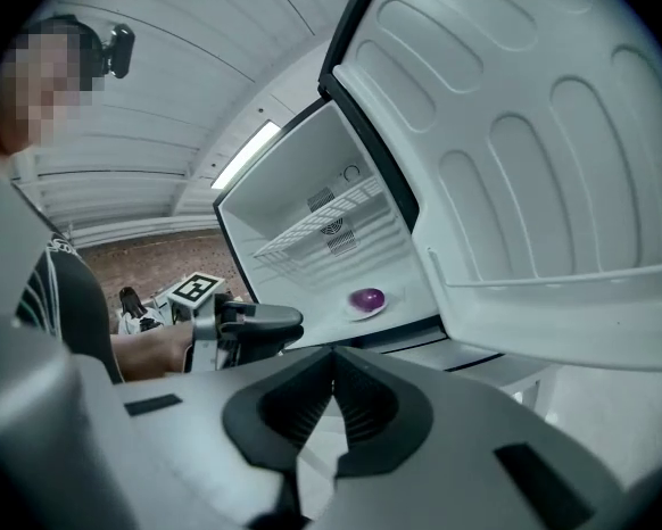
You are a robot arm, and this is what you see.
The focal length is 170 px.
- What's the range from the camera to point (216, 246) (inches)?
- Around 117.1 inches
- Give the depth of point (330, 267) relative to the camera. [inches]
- Around 21.5 inches
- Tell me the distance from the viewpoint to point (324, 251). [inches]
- Around 21.3 inches
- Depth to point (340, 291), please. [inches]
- Around 21.5 inches
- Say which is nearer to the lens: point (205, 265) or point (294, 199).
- Point (294, 199)
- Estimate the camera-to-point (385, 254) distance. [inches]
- Around 18.5 inches
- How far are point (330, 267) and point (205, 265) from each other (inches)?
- Around 119.7 inches
